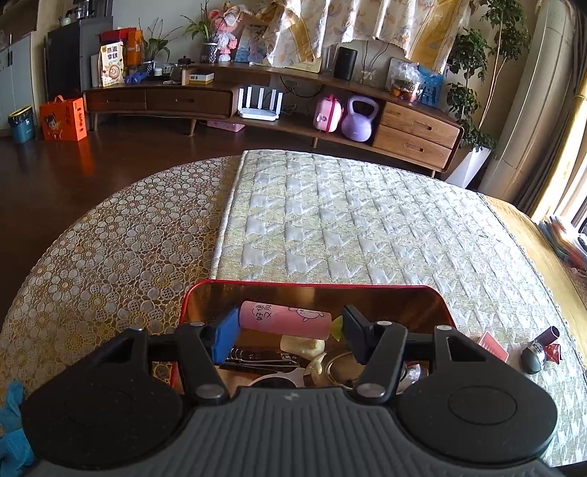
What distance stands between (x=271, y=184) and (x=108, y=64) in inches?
74.43

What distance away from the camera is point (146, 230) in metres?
0.276

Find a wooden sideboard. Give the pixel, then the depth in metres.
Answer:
(414,124), 1.349 metres

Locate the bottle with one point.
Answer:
(531,357)

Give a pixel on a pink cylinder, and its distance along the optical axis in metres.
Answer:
[285, 319], 0.146 metres

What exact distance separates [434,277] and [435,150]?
145.9 cm

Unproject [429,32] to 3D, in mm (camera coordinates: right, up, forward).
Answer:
(844, 1288, 1134)

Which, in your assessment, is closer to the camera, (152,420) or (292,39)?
(152,420)

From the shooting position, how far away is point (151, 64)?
141.4 centimetres

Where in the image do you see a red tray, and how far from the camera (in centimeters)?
(316, 288), 17.7 centimeters

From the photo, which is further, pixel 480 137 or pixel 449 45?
pixel 480 137

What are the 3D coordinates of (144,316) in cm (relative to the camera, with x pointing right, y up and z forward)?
(-12.4, -6.0, 20.4)

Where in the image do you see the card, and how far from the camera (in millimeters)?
(493, 345), 217 millimeters

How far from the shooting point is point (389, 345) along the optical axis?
8.4 cm

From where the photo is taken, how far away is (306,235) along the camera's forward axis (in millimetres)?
306

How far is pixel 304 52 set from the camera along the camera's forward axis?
133.7 centimetres

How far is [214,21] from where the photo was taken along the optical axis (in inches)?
48.76

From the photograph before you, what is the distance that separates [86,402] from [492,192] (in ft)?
6.850

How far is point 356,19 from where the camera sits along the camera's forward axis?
1.168 meters

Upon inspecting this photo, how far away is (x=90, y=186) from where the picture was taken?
1089 mm

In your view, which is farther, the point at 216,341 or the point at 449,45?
the point at 449,45

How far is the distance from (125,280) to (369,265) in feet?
0.819
